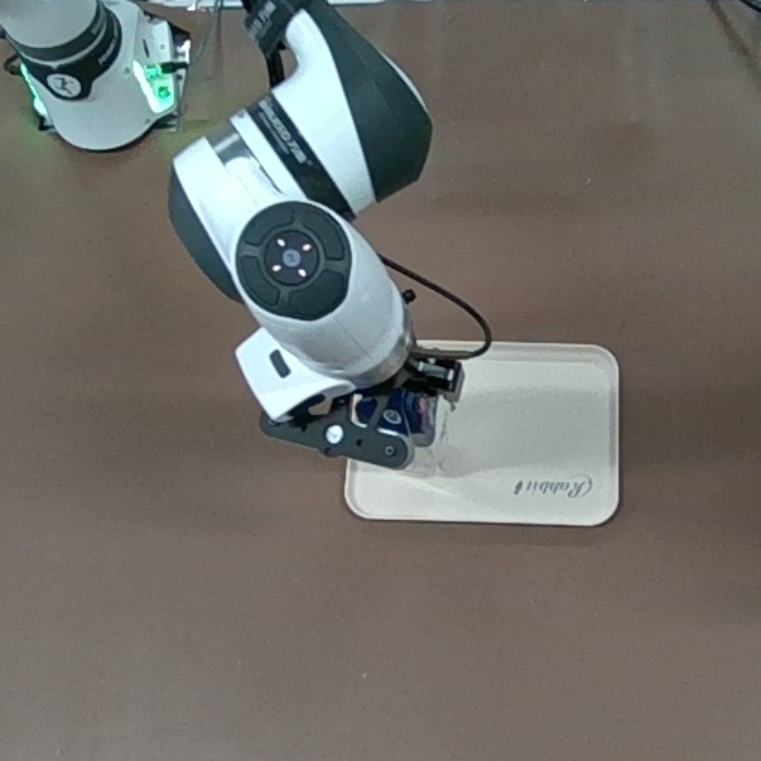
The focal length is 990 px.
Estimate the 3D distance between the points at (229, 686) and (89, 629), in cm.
17.1
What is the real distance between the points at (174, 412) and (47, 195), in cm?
36.2
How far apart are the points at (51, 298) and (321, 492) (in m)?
0.43
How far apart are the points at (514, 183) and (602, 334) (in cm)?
23.3
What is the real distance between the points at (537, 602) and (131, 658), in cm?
43.8
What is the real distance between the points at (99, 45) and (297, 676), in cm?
76.6
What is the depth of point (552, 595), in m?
1.07
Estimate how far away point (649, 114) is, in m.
1.28
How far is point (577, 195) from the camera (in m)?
1.24
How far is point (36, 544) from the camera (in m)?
1.11
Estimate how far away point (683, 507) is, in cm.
110.1
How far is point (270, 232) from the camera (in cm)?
56.7
